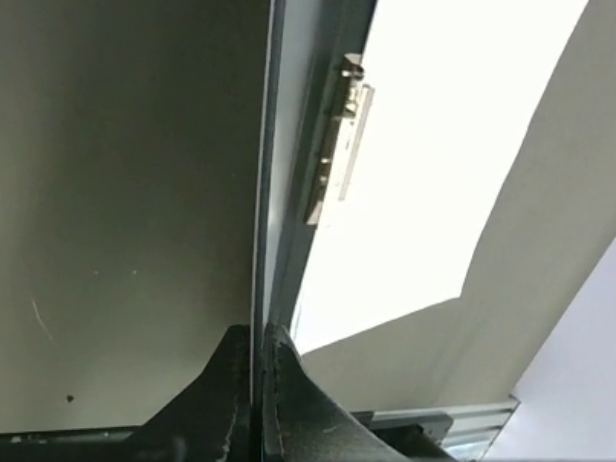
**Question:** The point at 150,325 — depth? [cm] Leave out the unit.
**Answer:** 32

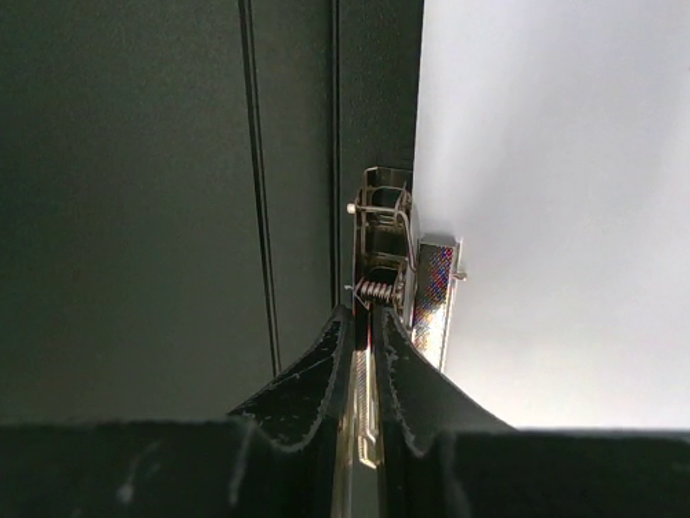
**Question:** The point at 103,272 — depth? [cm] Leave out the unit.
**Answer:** 23

